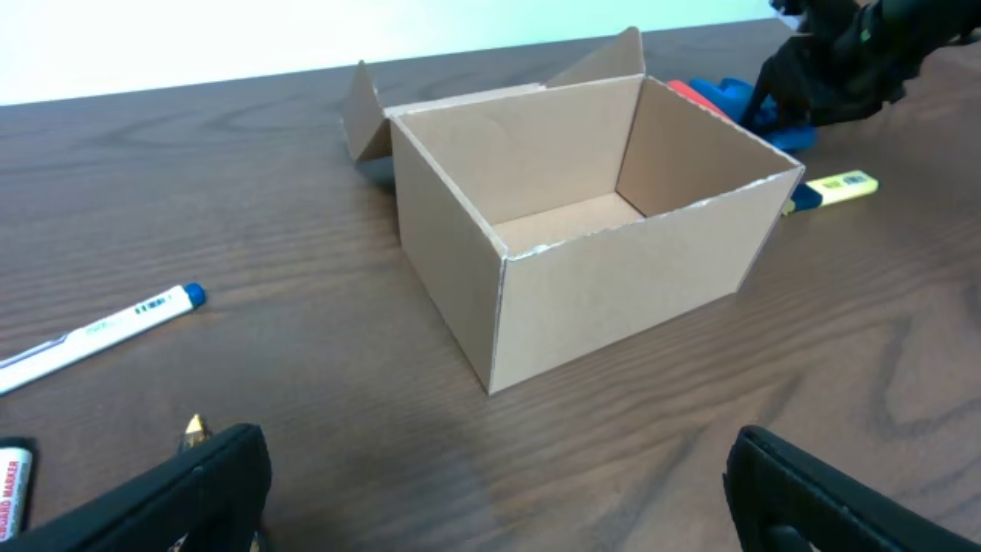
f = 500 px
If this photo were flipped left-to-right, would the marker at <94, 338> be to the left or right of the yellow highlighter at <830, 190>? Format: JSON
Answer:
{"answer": "right"}
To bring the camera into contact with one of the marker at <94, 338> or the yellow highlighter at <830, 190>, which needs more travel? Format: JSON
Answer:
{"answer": "the yellow highlighter"}
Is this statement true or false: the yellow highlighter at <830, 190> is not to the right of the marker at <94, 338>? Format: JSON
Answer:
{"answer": "false"}
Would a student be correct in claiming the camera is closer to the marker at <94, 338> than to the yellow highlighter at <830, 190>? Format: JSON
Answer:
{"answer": "yes"}
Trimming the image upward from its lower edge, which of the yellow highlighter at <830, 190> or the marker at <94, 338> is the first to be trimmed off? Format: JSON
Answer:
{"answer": "the marker"}
